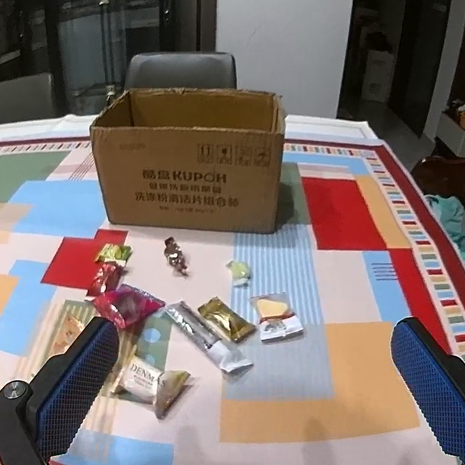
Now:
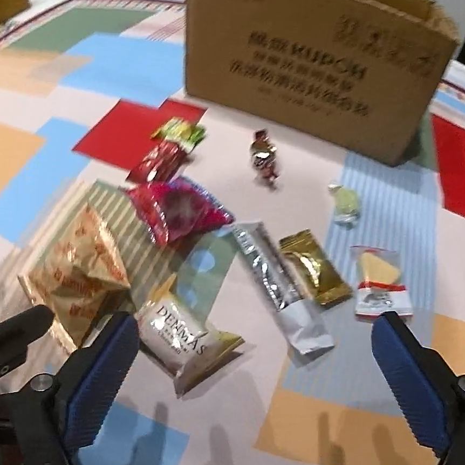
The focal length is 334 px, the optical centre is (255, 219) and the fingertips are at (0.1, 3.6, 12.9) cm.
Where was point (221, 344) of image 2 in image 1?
[175, 378]
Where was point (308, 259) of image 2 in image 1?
[219, 315]
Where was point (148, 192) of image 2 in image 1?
[104, 299]
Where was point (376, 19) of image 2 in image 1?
[221, 139]
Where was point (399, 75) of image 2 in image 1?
[249, 171]
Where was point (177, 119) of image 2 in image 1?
[109, 244]
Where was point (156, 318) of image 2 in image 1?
[130, 372]
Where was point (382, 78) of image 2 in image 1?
[239, 177]
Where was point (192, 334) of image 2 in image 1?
[155, 376]
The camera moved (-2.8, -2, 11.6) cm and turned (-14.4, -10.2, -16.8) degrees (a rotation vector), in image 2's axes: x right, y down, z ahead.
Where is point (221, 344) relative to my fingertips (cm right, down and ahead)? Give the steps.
Same point in image 1: (175, 378)
Lens distortion: too large to triangulate
Depth ≈ 17.4 cm
Right of the camera ≈ -1.8 cm
Down from the camera ≈ 6.8 cm
From the fingertips = (right, down, depth) − fingertips = (-1.8, 6.8, 17.4) − (0.1, 3.6, 12.9) = (-1.9, 3.2, 4.5) cm
If I closed now, would that point be between the fingertips? no
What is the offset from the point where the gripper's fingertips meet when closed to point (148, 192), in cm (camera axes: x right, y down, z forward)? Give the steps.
Same point in image 1: (104, 299)
Lens distortion: too large to triangulate
Depth ≈ 21.0 cm
Right of the camera ≈ -7.0 cm
Down from the camera ≈ -1.8 cm
From the fingertips = (right, down, depth) − fingertips = (-7.0, -1.8, 21.0) − (0.1, 3.6, 12.9) = (-7.1, -5.4, 8.1) cm
If I closed now, would that point be between the fingertips? no
